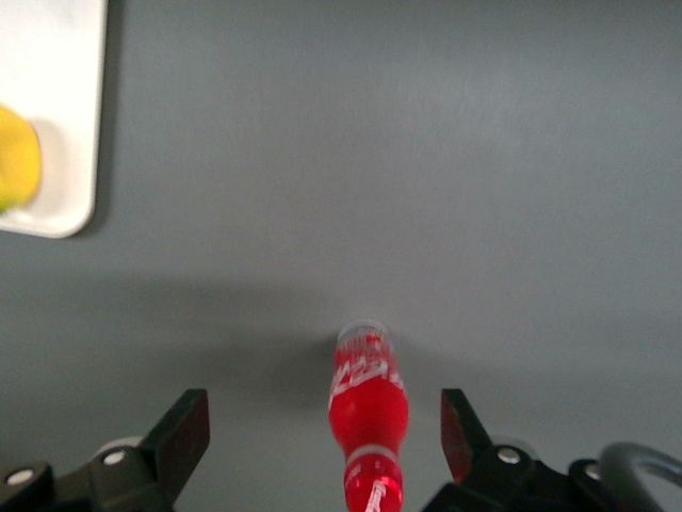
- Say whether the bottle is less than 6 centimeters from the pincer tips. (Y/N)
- N.
